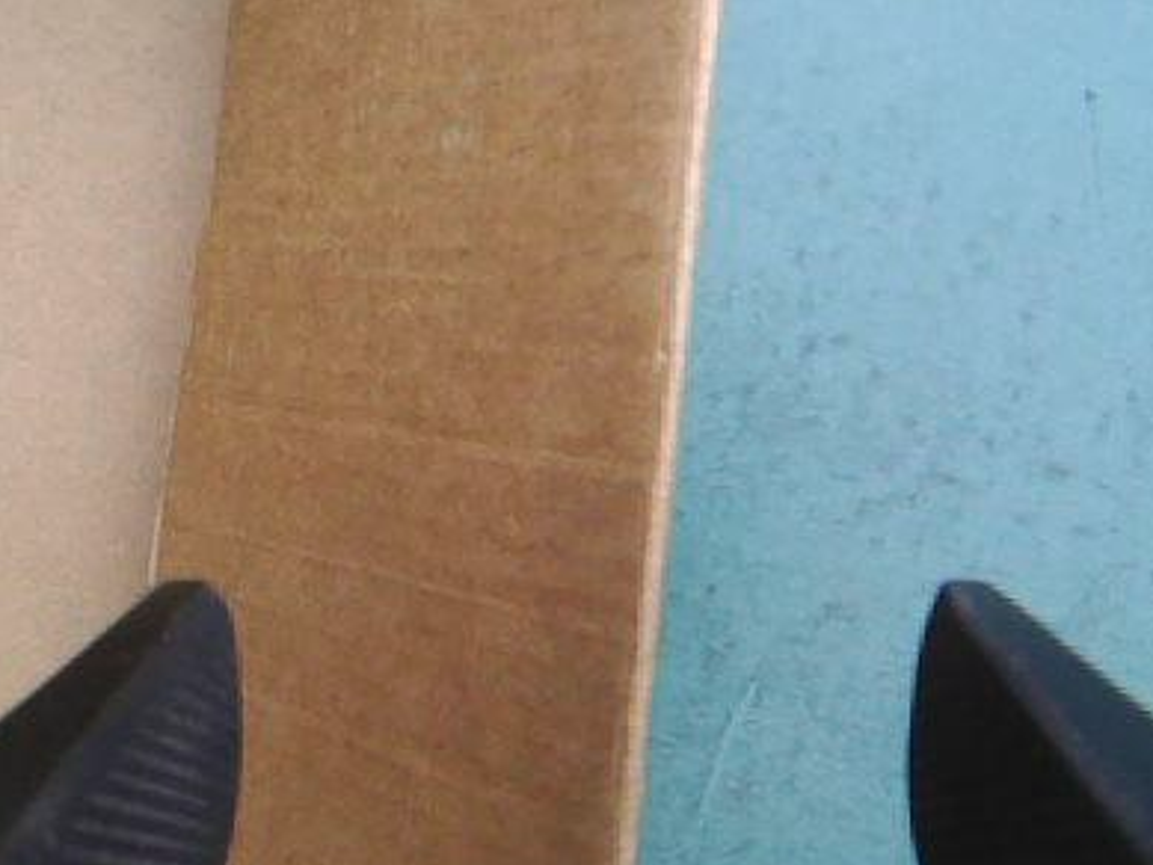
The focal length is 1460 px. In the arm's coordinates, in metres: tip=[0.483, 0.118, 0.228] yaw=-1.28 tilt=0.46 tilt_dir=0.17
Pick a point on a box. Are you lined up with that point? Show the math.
Box: pixel (114, 208)
Where the gripper would land: (511, 555)
Offset right in the picture ≈ -0.073 m
Offset up in the picture ≈ 0.060 m
Picture right, in the arm's axes = (cos(yaw), sin(yaw)) = (cos(-1.28), sin(-1.28)) = (0.287, -0.958)
Picture up, in the arm's axes = (-sin(yaw), cos(yaw)) = (0.958, 0.287)
Move = offset right × picture right + offset up × picture up = -0.073 × (0.287, -0.958) + 0.060 × (0.958, 0.287) = (0.037, 0.087) m
New position = tip + move = (0.483, 0.118) + (0.037, 0.087) = (0.520, 0.205) m
Length of the move = √(0.037² + 0.087²) = 0.095 m
Lined up (within 0.02 m)? 0.095 ≥ 0.02, so no
